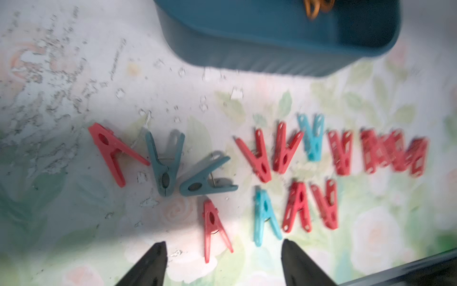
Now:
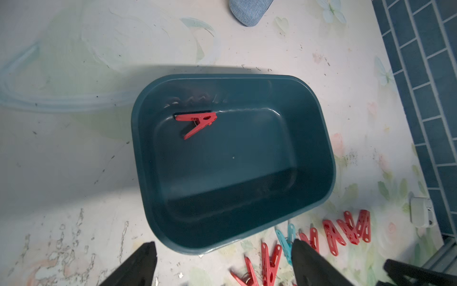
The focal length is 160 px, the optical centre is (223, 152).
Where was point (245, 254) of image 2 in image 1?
[256, 129]
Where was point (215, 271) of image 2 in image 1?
[218, 132]
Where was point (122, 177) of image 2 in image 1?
out of view
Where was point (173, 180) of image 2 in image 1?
[182, 11]
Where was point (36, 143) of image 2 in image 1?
out of view
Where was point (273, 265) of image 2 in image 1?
[289, 148]
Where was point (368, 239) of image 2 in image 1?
[418, 174]
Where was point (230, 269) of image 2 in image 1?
[235, 138]
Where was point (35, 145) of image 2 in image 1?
out of view
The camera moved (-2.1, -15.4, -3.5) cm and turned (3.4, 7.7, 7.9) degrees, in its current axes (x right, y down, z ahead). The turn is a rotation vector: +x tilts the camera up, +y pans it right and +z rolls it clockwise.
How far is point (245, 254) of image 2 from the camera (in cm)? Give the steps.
In image 1: (256, 129)
Lens distortion: small, but non-square pixels can throw off triangulation
Estimated depth ≈ 22.8 cm
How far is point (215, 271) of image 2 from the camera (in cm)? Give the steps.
In image 1: (218, 132)
Lens distortion: small, but non-square pixels can throw off triangulation
Estimated depth ≈ 21.1 cm
